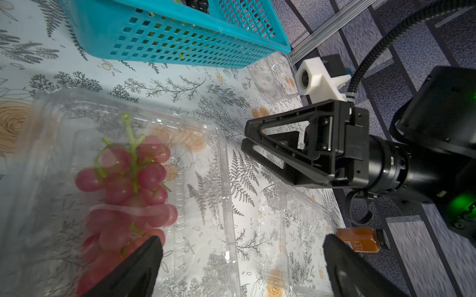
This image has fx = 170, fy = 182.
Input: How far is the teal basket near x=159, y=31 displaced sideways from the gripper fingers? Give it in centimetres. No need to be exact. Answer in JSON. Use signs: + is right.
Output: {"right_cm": -8}
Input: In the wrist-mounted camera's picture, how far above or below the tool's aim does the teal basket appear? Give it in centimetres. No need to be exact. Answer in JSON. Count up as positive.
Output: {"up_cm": 11}
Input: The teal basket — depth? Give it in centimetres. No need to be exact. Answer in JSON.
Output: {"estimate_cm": 16}
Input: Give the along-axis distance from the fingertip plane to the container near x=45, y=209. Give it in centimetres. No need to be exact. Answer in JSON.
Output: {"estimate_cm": 3}
